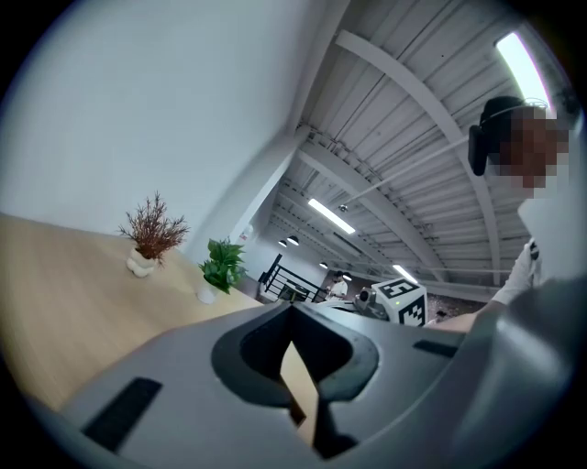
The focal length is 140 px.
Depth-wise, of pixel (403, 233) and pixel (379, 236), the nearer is pixel (403, 233).
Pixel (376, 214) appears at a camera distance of 2.2 m.
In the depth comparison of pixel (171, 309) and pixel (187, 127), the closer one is pixel (171, 309).
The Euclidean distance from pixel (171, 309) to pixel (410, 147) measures 2.4 m.
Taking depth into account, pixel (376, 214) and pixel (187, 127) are 2.6 m apart.
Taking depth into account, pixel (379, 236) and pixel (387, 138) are 2.8 m apart.
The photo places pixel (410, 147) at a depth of 1.2 m.
